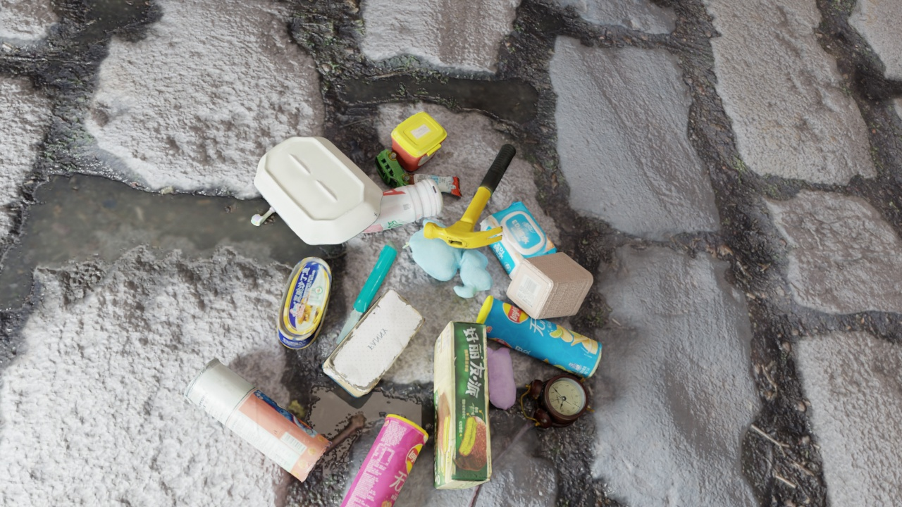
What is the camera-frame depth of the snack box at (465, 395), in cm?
100.1
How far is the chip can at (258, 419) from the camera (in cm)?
94.5
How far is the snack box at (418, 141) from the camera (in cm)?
121.4
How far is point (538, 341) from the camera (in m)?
1.069
